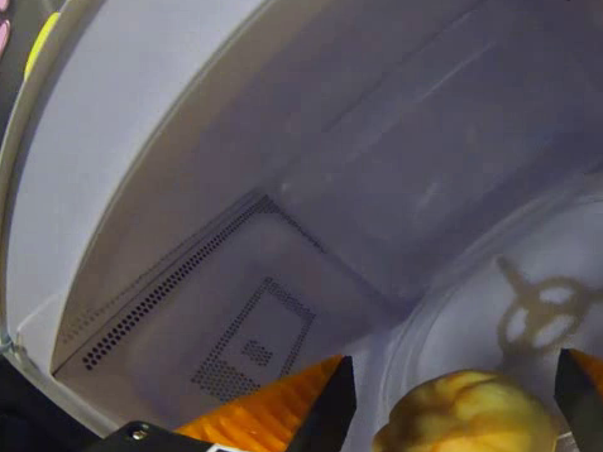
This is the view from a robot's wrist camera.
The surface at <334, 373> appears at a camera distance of 0.14 metres.
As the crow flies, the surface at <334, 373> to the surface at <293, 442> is 0.05 metres.
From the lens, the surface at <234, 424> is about 0.11 metres away.
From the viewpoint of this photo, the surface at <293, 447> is 0.10 metres away.
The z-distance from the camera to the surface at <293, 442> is 0.10 metres.
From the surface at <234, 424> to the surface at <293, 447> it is 0.02 metres.
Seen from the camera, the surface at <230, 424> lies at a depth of 0.11 metres.
